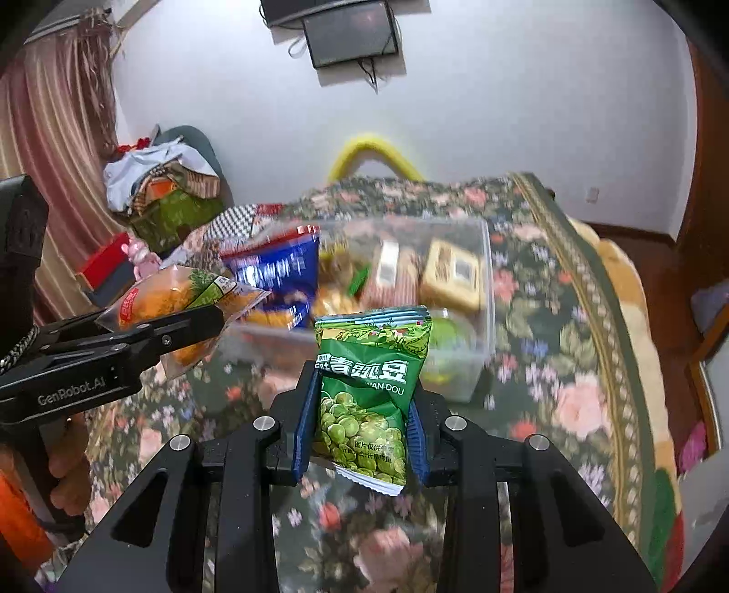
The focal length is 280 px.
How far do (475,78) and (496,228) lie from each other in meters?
1.082

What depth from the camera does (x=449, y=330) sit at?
206mm

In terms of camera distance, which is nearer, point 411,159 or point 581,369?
point 581,369

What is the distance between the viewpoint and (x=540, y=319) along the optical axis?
22.9 centimetres

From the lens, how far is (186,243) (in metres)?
1.027

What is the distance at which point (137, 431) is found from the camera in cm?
23.9

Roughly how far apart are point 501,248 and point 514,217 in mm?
115

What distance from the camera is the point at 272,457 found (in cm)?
6.6

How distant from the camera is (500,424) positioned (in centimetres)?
17.5

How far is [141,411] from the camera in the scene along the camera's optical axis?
0.262 m

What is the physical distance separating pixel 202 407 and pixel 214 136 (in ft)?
5.444

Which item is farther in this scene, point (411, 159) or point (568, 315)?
point (411, 159)

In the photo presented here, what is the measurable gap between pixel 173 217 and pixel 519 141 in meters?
1.828

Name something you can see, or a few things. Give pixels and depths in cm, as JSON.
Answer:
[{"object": "green pea packet", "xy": [369, 388], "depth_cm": 9.4}]

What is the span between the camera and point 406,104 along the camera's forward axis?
106.5 cm

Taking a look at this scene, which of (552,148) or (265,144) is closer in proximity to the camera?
(552,148)

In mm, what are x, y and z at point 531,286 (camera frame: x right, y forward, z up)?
(191, 264, 18)

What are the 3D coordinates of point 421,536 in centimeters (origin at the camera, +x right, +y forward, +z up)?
(4.2, 13.1, -14.9)
